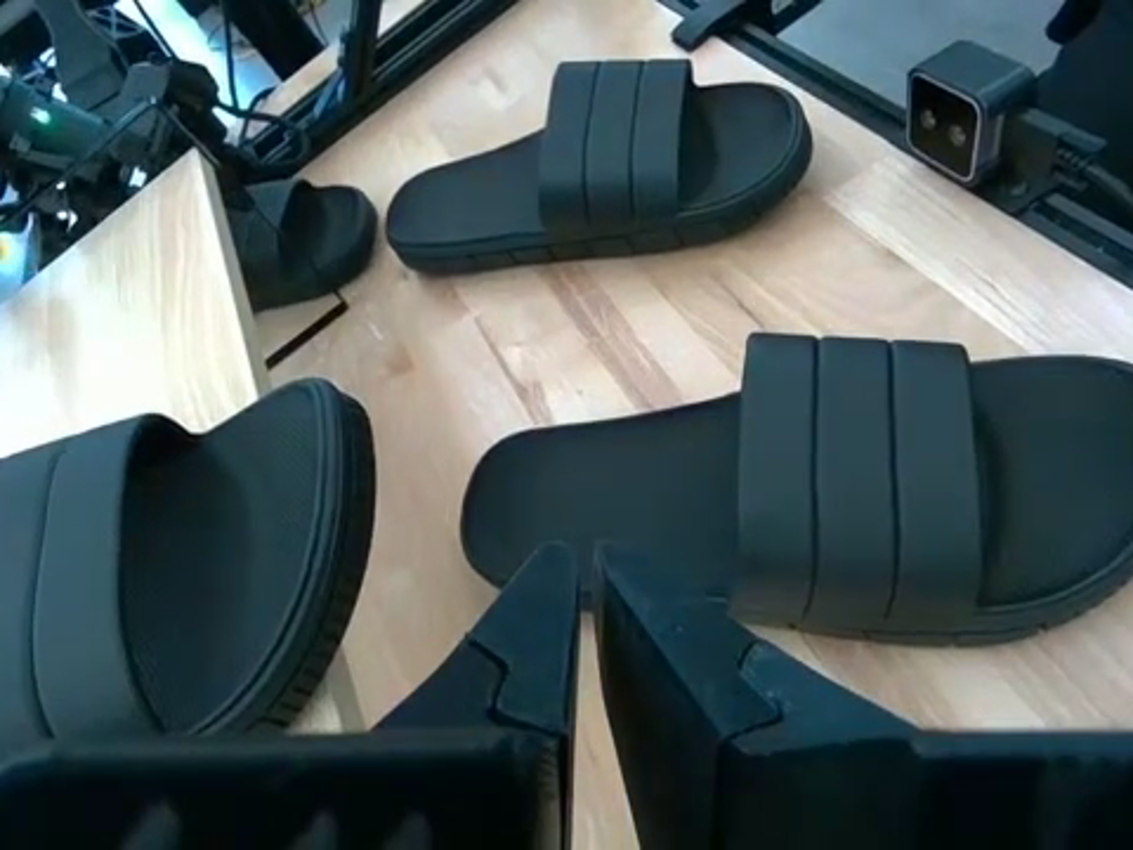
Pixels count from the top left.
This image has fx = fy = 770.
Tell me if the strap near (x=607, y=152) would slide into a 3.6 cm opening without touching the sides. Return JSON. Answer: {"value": false}
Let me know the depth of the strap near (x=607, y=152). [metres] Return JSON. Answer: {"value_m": 0.396}
